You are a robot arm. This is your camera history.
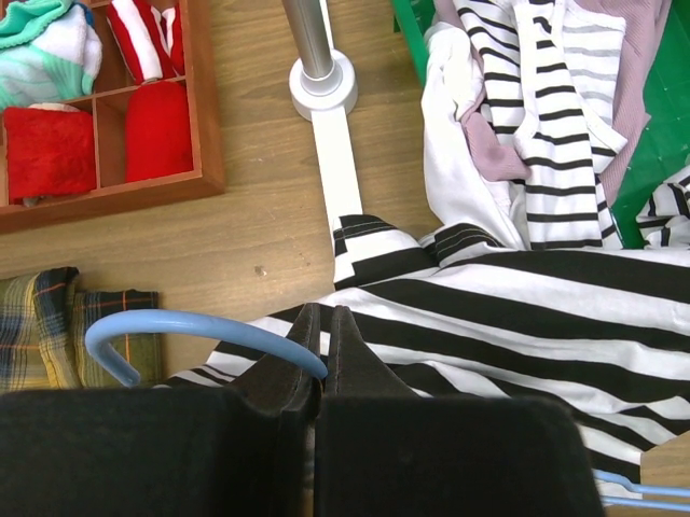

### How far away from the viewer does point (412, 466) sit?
30 mm from the camera.

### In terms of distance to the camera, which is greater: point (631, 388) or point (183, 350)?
Point (183, 350) lies farther out.

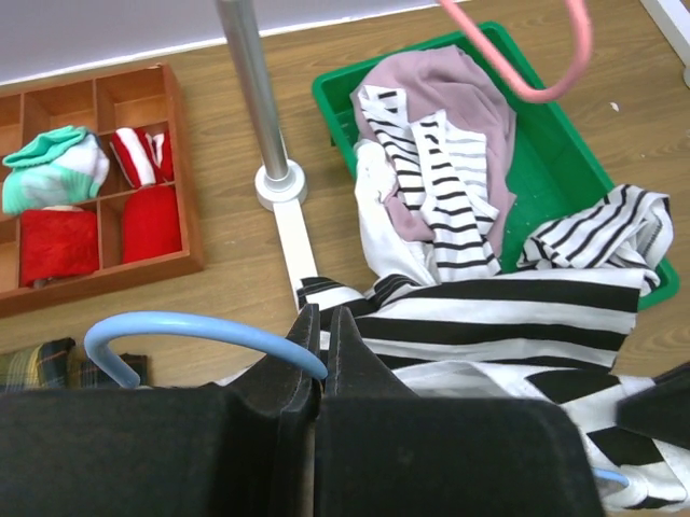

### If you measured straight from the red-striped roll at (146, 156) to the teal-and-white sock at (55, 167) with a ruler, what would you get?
The distance is about 87 mm.

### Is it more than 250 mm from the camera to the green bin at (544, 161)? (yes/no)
Yes.

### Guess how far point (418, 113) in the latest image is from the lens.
Estimated at 472 mm.

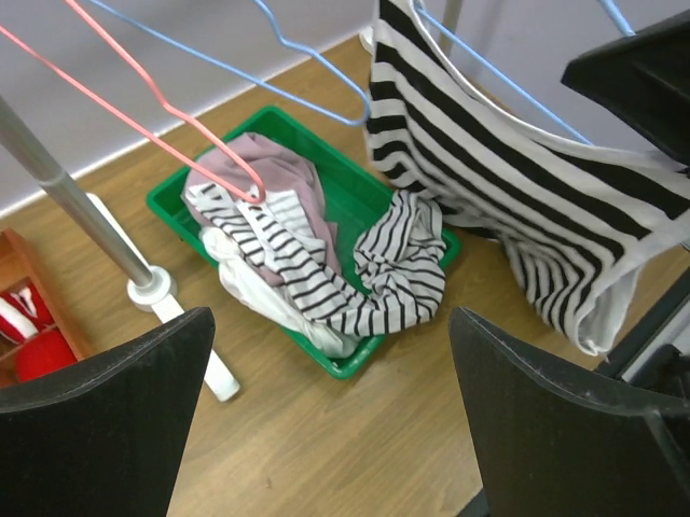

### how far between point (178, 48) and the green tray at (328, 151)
Close to 276 mm.

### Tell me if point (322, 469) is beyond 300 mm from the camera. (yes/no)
Yes.

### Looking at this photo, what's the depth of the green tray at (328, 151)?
Depth: 625 mm.

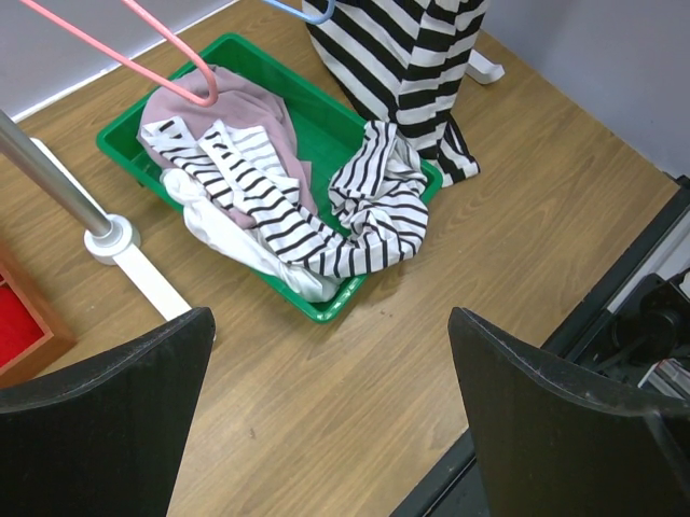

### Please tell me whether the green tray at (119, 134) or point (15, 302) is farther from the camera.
It's the green tray at (119, 134).

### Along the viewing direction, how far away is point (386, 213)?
About 475 mm from the camera.

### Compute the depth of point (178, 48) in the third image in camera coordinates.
Roughly 630 mm.

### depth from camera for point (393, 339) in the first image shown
298 mm.

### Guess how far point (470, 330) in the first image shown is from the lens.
I'd say 272 mm.

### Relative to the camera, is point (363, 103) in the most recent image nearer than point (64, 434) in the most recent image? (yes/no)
No.

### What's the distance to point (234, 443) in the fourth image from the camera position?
The camera is 466 mm from point (234, 443) in the fourth image.

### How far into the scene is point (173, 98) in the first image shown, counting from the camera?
About 347 mm.

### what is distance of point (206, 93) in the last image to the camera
Close to 543 mm.

